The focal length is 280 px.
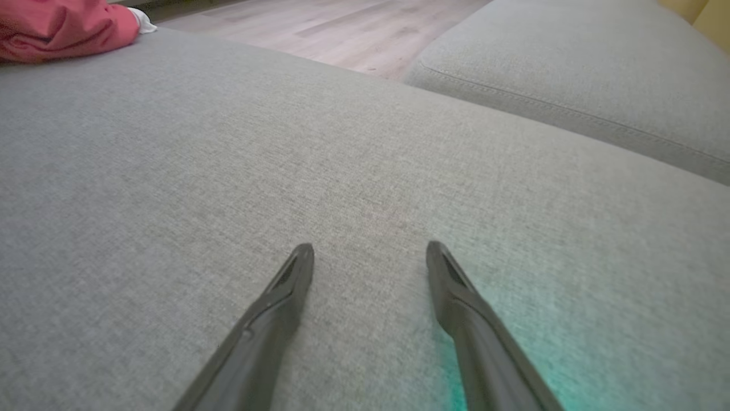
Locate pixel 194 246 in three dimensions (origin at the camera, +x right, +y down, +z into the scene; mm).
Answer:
(-66, 7, 107)

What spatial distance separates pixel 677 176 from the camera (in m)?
0.174

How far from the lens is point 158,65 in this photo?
0.231m

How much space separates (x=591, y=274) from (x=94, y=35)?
16.25 inches

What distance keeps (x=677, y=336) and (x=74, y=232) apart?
23.3cm

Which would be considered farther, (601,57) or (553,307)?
(601,57)

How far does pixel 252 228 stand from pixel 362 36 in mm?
1745

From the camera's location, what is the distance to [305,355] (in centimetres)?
8.4

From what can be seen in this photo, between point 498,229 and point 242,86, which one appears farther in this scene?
point 242,86

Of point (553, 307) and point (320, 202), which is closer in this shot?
point (553, 307)

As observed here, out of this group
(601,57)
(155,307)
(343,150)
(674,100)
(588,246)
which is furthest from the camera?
(601,57)

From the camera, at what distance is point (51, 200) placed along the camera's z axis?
0.121 metres

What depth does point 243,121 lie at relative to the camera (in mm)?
169

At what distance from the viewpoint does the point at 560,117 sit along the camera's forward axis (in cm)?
33.0

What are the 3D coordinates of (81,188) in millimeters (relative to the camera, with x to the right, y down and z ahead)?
(-133, -19, 126)

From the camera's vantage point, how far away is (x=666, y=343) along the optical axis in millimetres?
91

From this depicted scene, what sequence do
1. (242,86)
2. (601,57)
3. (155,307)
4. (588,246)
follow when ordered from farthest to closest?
(601,57)
(242,86)
(588,246)
(155,307)

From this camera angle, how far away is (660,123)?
0.299m

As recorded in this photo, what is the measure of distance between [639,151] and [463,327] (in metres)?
0.385

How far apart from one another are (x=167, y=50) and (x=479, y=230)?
0.327 metres

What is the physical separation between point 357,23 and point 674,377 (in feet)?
6.775

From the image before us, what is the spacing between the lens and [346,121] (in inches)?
6.95

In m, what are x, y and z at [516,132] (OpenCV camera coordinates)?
(0.103, -0.065, 0.189)
